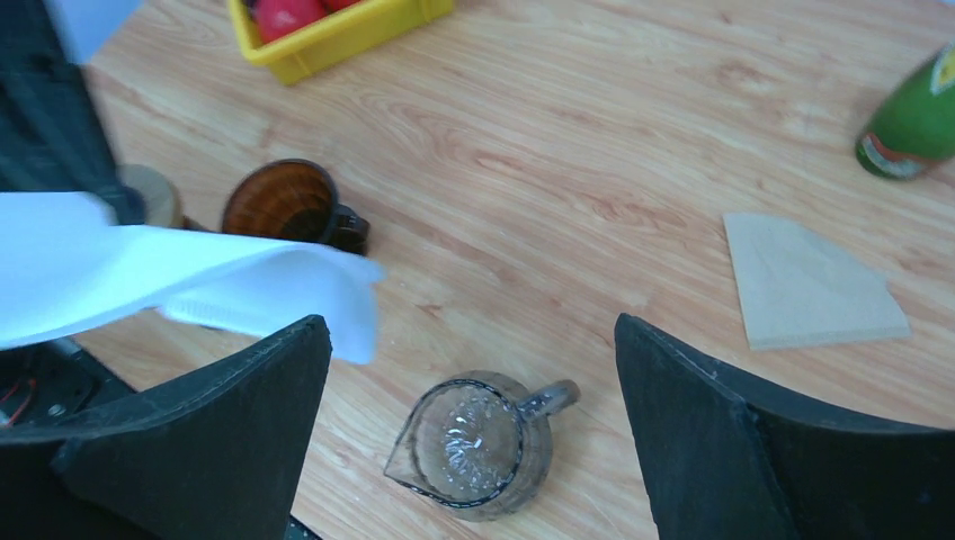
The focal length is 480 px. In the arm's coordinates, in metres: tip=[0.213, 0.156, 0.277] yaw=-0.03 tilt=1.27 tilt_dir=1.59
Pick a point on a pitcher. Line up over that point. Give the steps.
Pitcher: pixel (472, 449)
Where the gripper would land: (503, 398)
Error right in the picture ≈ -0.020 m
Error up in the picture ≈ -0.031 m
Picture right, in the arm's axes = (cos(yaw), sin(yaw)) = (cos(-0.03), sin(-0.03)) = (1.000, -0.030)
Picture up, in the arm's axes = (-sin(yaw), cos(yaw)) = (0.030, 1.000)
Move = error right × picture right + error up × picture up = -0.020 × (1.000, -0.030) + (-0.031) × (0.030, 1.000) = (-0.021, -0.030) m
New position = tip + move = (0.213, 0.156) + (-0.021, -0.030) = (0.192, 0.126) m
Length of the move = √((-0.021)² + (-0.030)²) = 0.037 m
Lined up to begin with (within 0.02 m)? 0.037 ≥ 0.02, so no
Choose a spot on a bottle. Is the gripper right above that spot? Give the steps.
Bottle: pixel (907, 140)
Where the gripper would land: (503, 398)
Error right in the picture ≈ 0.311 m
Error up in the picture ≈ 0.190 m
Picture right, in the arm's axes = (cos(yaw), sin(yaw)) = (cos(-0.03), sin(-0.03)) = (1.000, -0.030)
Picture up, in the arm's axes = (-sin(yaw), cos(yaw)) = (0.030, 1.000)
Move = error right × picture right + error up × picture up = 0.311 × (1.000, -0.030) + 0.190 × (0.030, 1.000) = (0.317, 0.181) m
New position = tip + move = (0.213, 0.156) + (0.317, 0.181) = (0.530, 0.337) m
Length of the move = √(0.317² + 0.181²) = 0.365 m
Lined up (within 0.02 m)? 0.365 ≥ 0.02, so no
